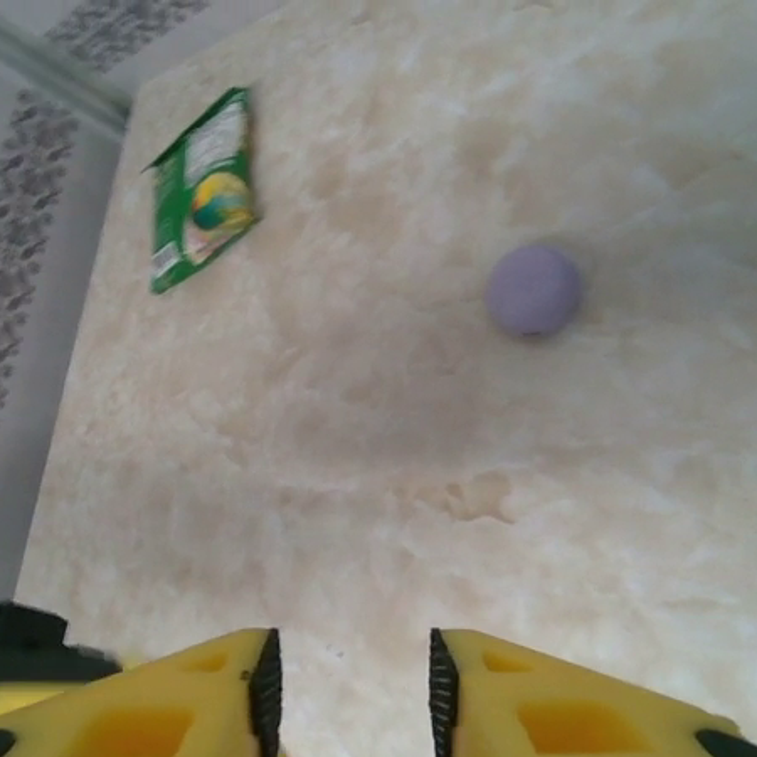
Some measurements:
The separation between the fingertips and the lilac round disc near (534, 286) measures 283 mm.
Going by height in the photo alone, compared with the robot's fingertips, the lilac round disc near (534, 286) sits higher.
